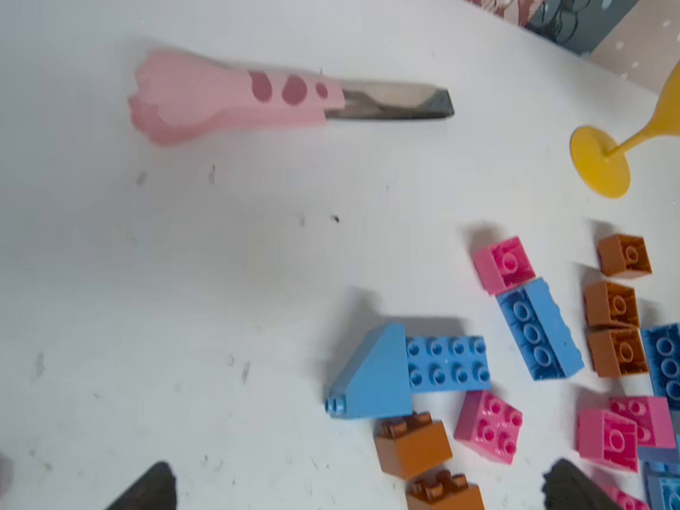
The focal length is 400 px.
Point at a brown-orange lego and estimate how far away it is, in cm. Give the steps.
Position in the image: (625, 260)
Opposite edges: (600, 262), (646, 250)
Size in the image = sqrt((646 - 600)^2 + (262 - 250)^2) = 48 px
True size: about 4.2 cm
Distance = focal length * true size / size in the image = 400 * 4.2 / 48 = 35.0 cm
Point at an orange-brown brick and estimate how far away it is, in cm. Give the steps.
Position in the image: (411, 441)
Opposite edges: (378, 454), (446, 437)
Size in the image = sqrt((446 - 378)^2 + (454 - 437)^2) = 70 px
True size: about 4.0 cm
Distance = focal length * true size / size in the image = 400 * 4.0 / 70 = 22.9 cm
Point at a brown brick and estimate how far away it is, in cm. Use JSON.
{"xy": [617, 344], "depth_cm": 30.4}
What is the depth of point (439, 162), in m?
0.327
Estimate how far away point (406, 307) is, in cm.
27.7
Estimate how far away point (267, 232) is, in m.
0.258
